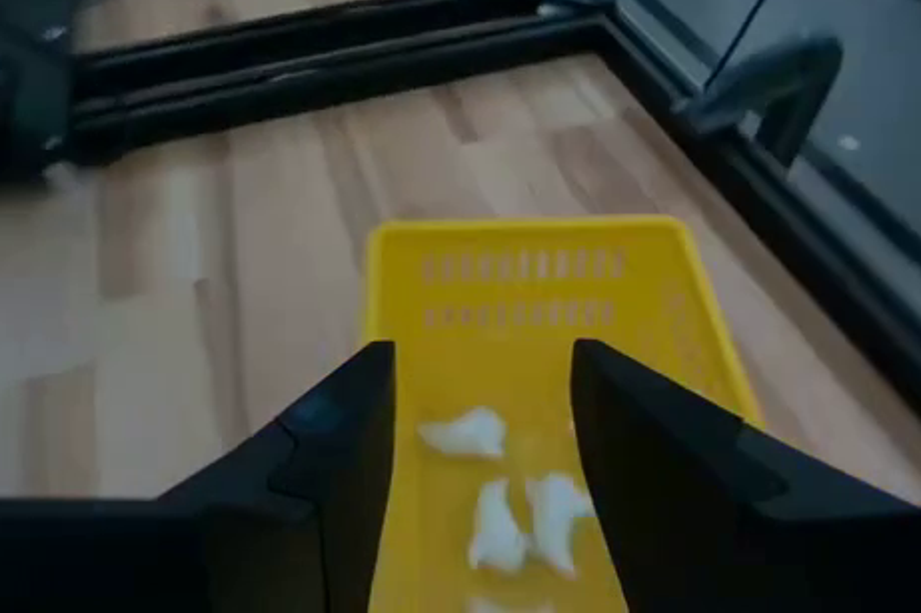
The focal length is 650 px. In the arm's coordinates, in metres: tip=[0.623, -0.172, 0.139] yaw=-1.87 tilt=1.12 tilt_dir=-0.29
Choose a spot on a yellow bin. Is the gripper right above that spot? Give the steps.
Yellow bin: at (490, 290)
Going straight down, the gripper lands at: (465, 598)
Gap right in the picture ≈ 0.012 m
Gap up in the picture ≈ 0.099 m
Picture right, in the arm's axes = (cos(yaw), sin(yaw)) = (cos(-1.87), sin(-1.87)) = (-0.295, -0.956)
Picture up, in the arm's axes = (-sin(yaw), cos(yaw)) = (0.956, -0.295)
Move = gap right × picture right + gap up × picture up = 0.012 × (-0.295, -0.956) + 0.099 × (0.956, -0.295) = (0.091, -0.041) m
New position = tip + move = (0.623, -0.172) + (0.091, -0.041) = (0.714, -0.213) m
Length of the move = √(0.091² + (-0.041)²) = 0.100 m
Lined up (within 0.02 m)? 0.100 ≥ 0.02, so no
